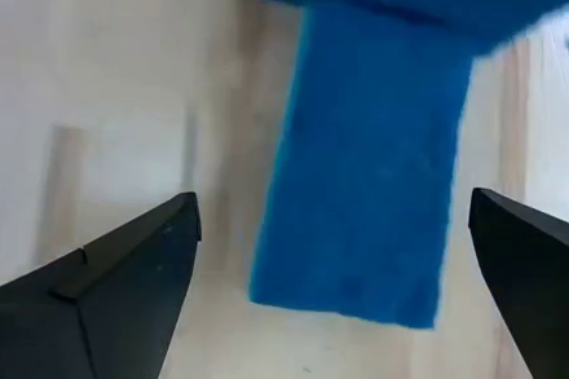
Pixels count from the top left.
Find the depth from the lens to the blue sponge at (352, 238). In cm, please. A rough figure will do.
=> 14 cm
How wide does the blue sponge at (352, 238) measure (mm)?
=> 62 mm
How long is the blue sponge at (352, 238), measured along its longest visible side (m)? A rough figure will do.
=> 0.10 m
